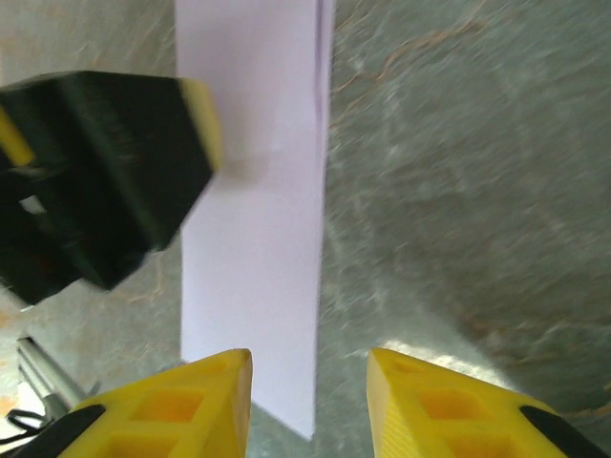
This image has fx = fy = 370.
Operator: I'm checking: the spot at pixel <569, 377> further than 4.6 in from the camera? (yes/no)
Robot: No
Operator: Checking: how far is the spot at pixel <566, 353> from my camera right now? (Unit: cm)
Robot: Around 8.6 cm
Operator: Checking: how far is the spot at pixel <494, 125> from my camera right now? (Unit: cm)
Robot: Around 9.4 cm
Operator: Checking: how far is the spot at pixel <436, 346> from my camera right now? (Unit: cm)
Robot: Around 10.9 cm
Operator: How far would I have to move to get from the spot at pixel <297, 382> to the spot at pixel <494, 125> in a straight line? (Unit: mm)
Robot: Around 117 mm
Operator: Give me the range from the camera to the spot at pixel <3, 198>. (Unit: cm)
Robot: Around 10.8 cm
